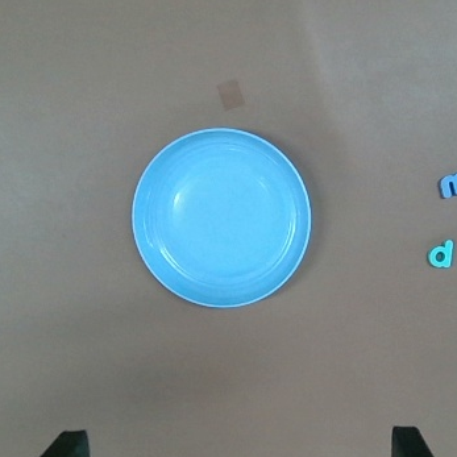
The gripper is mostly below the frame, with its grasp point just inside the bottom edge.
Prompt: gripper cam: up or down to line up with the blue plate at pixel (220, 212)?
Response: Up.

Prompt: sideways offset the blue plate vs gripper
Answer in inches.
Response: 2.1 inches to the left.

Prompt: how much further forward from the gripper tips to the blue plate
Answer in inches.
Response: 16.5 inches.

